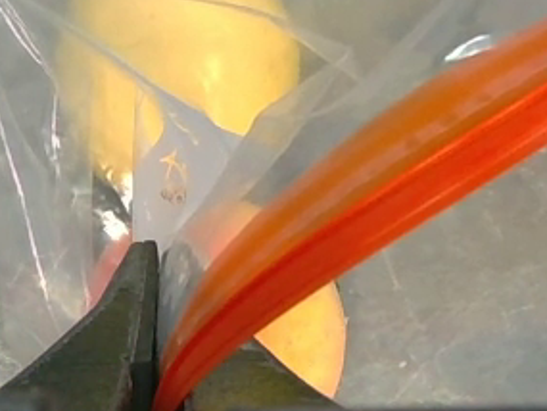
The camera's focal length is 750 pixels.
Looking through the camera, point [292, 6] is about 27.7 centimetres away.
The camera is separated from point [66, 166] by 25.9 centimetres.
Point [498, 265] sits 28.8 centimetres from the camera.
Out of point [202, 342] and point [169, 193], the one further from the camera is point [169, 193].
